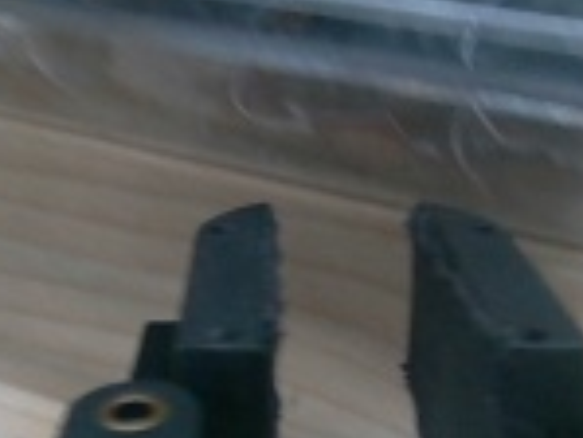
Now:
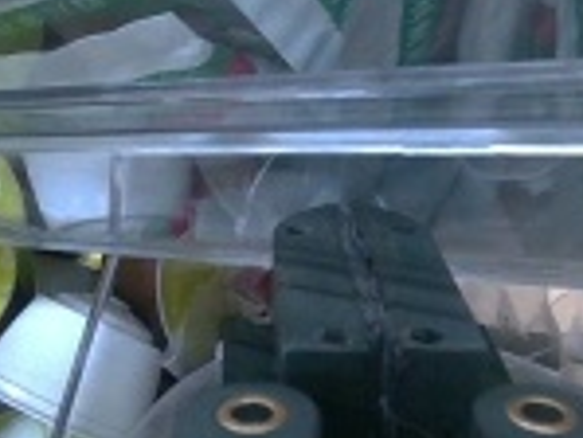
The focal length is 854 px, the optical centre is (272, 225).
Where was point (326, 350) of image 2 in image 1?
on the gripper
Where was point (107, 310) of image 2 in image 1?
out of view
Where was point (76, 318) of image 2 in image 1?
out of view
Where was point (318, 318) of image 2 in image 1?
on the gripper
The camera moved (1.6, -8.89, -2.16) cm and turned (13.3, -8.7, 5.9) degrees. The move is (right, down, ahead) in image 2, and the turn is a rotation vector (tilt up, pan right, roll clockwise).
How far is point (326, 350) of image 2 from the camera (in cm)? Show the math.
Match in image 1: it moves with the camera, so can't triangulate
Depth by eye: about 8.1 cm
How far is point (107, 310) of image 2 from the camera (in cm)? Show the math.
Match in image 1: out of view, so can't triangulate
Depth by eye: about 21.7 cm
